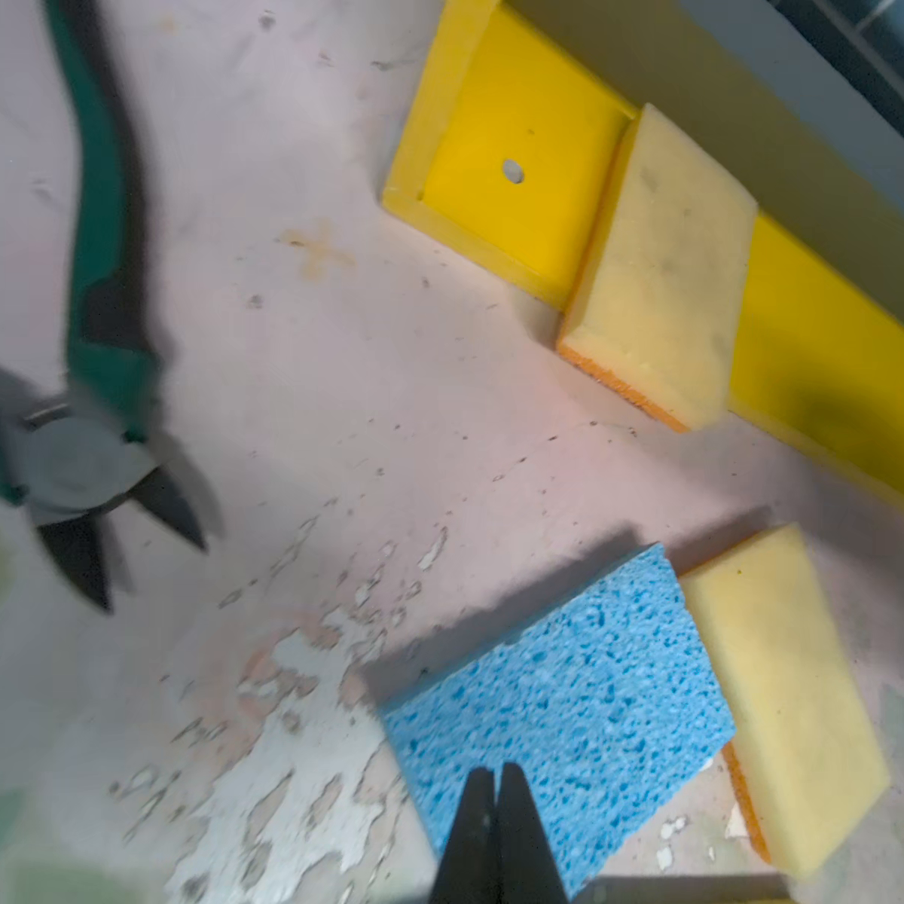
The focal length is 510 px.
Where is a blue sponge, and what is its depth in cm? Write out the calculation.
Pixel: (594, 701)
Edges: (511, 636), (630, 833)
Span in pixels = sqrt((630 - 511)**2 + (833 - 636)**2) = 230 px
Actual span ~ 7.7 cm
Depth = focal length * actual span / span in pixels = 510 * 7.7 / 230 = 17.1 cm
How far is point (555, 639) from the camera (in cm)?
17.3
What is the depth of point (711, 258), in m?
0.21
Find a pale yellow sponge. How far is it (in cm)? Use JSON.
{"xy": [648, 328], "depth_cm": 19.2}
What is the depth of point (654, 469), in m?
0.23
